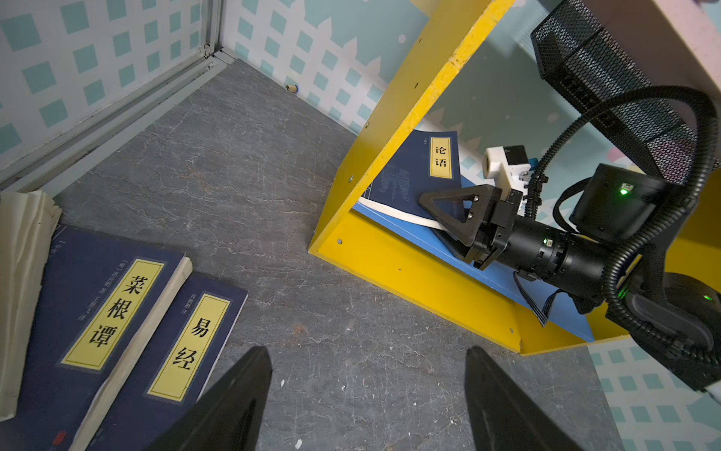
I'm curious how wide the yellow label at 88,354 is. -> 31 millimetres.
